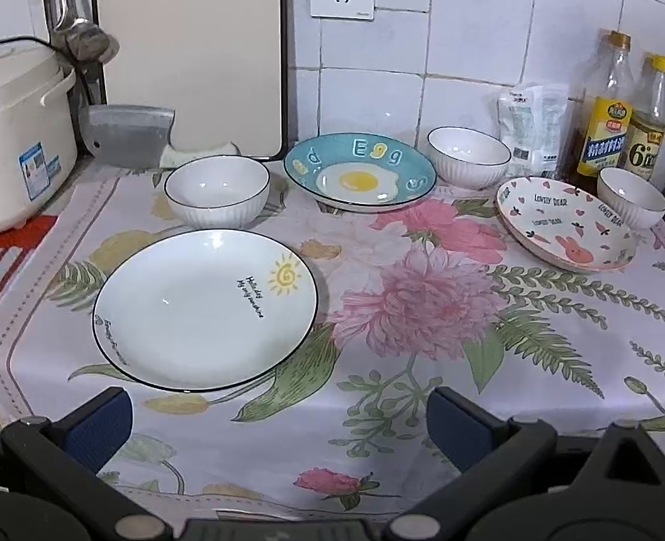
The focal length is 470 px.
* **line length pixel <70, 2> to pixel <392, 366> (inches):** 25.7
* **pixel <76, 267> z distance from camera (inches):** 18.5
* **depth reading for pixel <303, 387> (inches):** 14.9
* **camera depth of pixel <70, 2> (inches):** 20.8
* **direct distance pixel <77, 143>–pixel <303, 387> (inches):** 22.0
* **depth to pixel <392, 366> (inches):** 15.7
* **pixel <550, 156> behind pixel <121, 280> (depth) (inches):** 9.1
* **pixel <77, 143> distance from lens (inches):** 25.8
